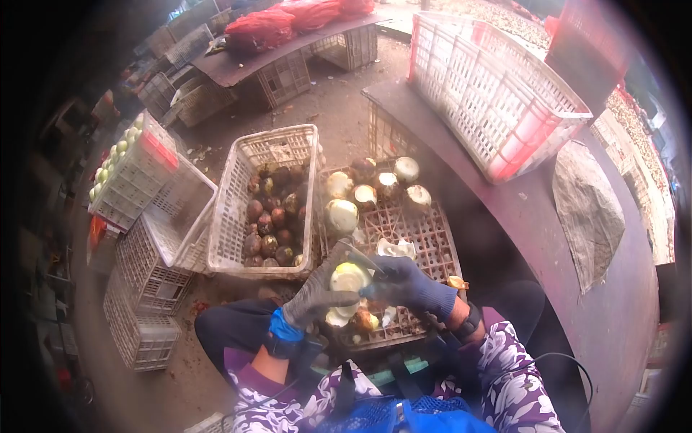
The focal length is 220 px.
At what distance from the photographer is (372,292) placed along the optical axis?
309 mm

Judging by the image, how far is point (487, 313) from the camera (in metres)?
0.282

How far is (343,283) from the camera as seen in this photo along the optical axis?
31.6 centimetres

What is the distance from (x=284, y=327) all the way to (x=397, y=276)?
17.6 cm

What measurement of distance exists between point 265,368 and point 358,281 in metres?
0.199

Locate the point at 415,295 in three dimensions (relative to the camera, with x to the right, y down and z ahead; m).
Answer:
(0.085, 0.081, 0.297)

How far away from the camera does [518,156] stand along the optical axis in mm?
348

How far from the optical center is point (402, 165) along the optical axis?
1.697ft

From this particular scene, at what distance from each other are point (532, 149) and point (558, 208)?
19.6cm

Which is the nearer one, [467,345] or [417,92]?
[467,345]

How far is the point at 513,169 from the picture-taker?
0.389 metres

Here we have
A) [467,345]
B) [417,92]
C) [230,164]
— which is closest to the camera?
[467,345]

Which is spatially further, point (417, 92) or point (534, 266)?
point (417, 92)

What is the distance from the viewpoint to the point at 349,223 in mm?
479

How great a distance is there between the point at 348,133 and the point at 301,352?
0.836m

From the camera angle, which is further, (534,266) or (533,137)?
(534,266)

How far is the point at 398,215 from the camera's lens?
532 mm

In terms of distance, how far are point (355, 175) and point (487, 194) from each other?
31.8 cm

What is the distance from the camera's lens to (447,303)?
298 mm

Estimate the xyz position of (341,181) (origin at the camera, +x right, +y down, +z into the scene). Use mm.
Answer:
(-32, -130, 502)

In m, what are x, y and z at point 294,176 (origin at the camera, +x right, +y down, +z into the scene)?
(-0.205, -0.209, 0.711)

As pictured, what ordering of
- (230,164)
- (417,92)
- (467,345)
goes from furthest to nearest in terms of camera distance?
(230,164), (417,92), (467,345)

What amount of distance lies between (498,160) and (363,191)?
12.58 inches
